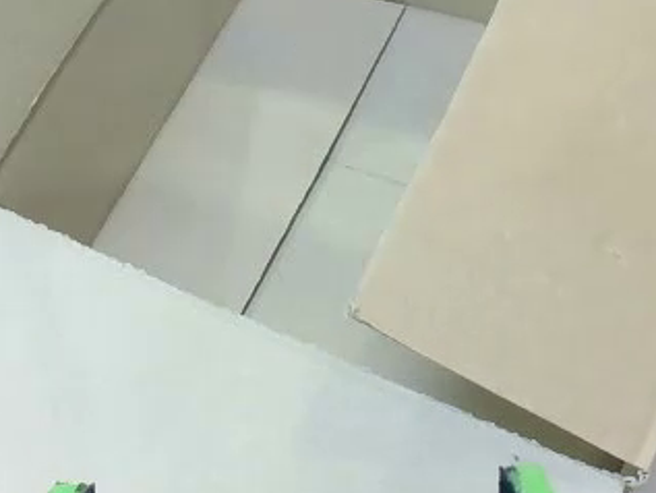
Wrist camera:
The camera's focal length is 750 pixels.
- If I'm looking through this camera, how far away is the spot at x=549, y=154? In cm, please. Round it.
= 27
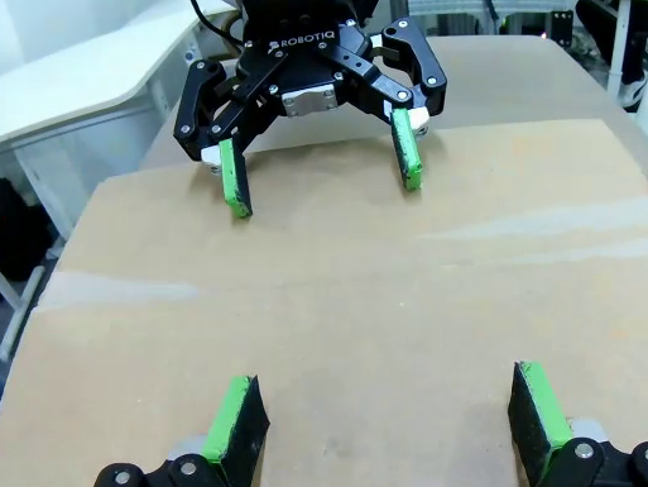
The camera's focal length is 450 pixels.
- If I'm looking through this camera, how far away is the spot at x=427, y=452? In cm, please. Round it.
= 13
